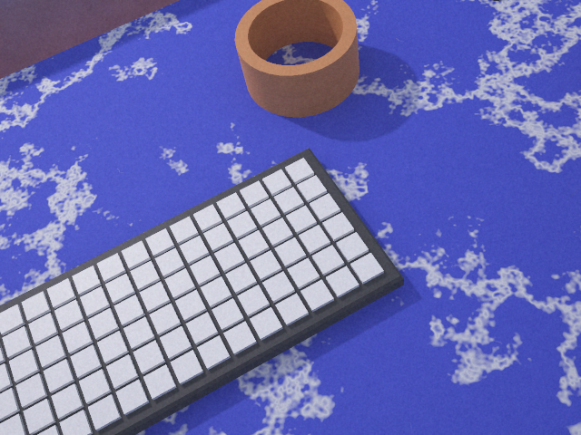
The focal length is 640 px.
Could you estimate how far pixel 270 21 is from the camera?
0.539 metres

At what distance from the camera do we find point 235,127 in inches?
20.78

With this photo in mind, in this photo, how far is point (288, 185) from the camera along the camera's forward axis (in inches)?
18.48

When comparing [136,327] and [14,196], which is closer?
[136,327]

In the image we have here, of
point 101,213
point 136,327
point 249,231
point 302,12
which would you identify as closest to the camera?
point 136,327

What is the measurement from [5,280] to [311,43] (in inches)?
12.49

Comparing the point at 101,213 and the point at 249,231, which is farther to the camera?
the point at 101,213

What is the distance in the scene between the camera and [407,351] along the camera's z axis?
410 mm

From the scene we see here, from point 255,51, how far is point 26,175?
0.216m

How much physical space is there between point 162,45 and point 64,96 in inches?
3.93

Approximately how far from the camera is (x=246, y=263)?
44.4 centimetres

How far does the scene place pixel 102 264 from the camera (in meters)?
0.455

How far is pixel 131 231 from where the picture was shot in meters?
0.487

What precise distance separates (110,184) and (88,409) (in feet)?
0.609

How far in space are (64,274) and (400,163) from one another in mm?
259

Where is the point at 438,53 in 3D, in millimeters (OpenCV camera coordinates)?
(124, -137, 540)

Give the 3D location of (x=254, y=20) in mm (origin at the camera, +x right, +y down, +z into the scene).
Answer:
(-29, -160, 523)

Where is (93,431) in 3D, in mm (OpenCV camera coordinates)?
(-121, 132, 396)

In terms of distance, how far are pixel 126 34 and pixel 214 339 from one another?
1.091 feet

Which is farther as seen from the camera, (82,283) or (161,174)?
(161,174)

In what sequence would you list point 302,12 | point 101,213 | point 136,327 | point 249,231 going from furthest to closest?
point 302,12
point 101,213
point 249,231
point 136,327

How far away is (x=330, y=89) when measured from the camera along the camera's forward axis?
50.6cm

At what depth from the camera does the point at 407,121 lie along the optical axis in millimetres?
507
